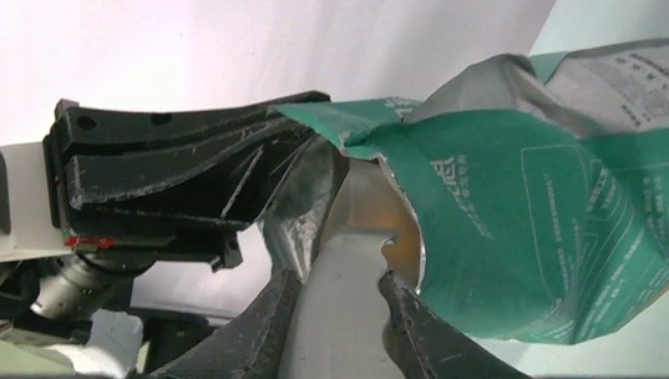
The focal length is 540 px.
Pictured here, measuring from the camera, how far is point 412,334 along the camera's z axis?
91mm

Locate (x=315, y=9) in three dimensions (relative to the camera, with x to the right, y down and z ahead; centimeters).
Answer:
(-2.4, -23.4, 70.7)

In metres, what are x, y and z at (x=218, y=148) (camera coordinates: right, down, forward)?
(-0.055, -0.019, 0.255)

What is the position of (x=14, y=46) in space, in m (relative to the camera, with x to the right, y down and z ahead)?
(-0.414, -0.184, 0.700)

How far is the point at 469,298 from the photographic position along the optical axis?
196 mm

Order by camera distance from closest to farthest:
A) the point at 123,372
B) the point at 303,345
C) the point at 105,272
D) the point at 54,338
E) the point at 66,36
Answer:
1. the point at 303,345
2. the point at 105,272
3. the point at 54,338
4. the point at 123,372
5. the point at 66,36

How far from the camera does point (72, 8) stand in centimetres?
67.9

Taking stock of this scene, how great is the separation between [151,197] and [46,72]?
1.910ft

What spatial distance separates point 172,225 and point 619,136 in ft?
0.751

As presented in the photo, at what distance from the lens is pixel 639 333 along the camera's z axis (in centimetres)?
45.2

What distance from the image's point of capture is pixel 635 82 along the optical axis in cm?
29.7

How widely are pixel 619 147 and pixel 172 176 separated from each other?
0.218 metres

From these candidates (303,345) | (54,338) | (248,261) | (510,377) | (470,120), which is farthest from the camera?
(248,261)

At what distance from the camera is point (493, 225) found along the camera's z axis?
0.673ft

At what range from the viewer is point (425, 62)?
30.05 inches

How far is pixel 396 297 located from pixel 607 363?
457 mm

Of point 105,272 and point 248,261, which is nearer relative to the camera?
point 105,272

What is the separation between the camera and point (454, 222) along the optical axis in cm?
19.3

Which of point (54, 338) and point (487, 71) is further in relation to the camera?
point (54, 338)

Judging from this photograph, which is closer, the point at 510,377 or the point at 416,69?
the point at 510,377

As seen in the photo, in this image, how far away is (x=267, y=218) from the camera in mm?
290

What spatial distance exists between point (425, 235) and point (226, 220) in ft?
0.444

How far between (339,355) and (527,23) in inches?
29.28
